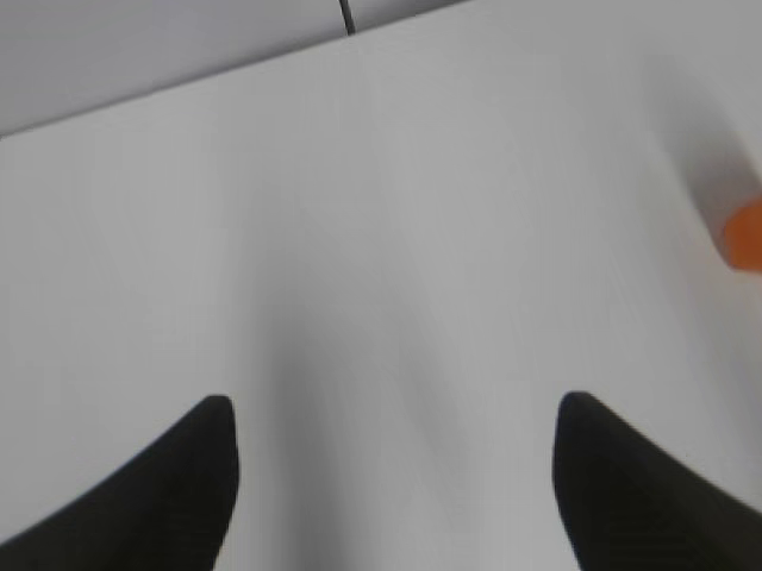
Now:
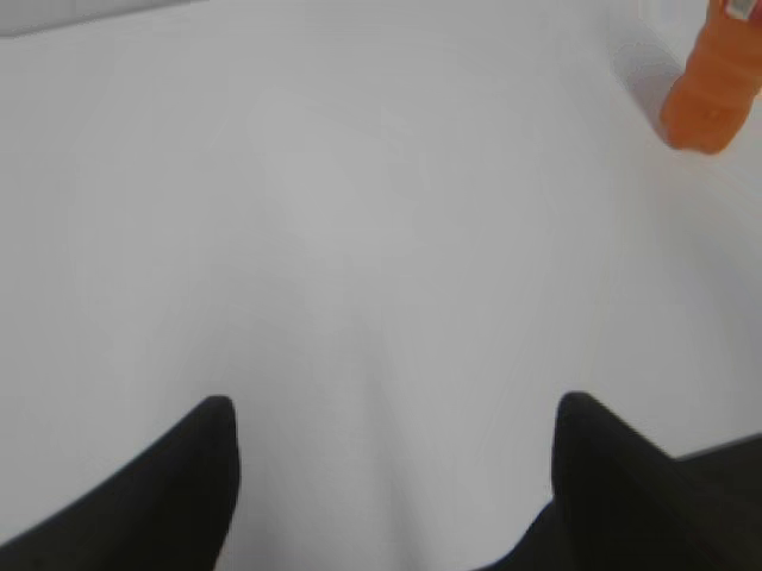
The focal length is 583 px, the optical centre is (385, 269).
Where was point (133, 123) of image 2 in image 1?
[168, 261]
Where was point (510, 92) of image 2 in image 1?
[546, 212]
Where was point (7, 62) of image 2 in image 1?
[37, 176]
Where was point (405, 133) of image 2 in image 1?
[433, 274]
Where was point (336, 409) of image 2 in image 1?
out of view
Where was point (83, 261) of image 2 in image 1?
[144, 434]
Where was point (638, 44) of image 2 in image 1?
[699, 134]
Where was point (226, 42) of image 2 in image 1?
[247, 143]
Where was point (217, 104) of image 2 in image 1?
[244, 234]
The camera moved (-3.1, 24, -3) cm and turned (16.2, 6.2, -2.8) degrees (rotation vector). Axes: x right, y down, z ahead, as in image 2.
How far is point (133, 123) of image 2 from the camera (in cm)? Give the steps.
In image 1: (168, 261)
Lens distortion: small
With the camera's turn undone = (168, 261) rotated by (-16.2, -6.2, 2.8) degrees = (80, 420)
Parallax in y = 420 - 123 = 297 px
Pixels from centre = 420 - 269 = 151 px
Depth = (focal length · move down - pixels from centre · move ahead) / parallax = (583 · 24 - 151 · (-3)) / 297 = (13992 - (-453)) / 297 = 14445 / 297 = 48.6 cm
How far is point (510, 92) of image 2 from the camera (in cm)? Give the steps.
In image 1: (546, 212)
Lens distortion: small
With the camera's turn undone = (546, 212) rotated by (-16.2, -6.2, 2.8) degrees = (480, 384)
Parallax in y = 384 - 92 = 292 px
Pixels from centre = 384 - 269 = 115 px
Depth = (focal length · move down - pixels from centre · move ahead) / parallax = (583 · 24 - 115 · (-3)) / 292 = (13992 - (-345)) / 292 = 14337 / 292 = 49.1 cm
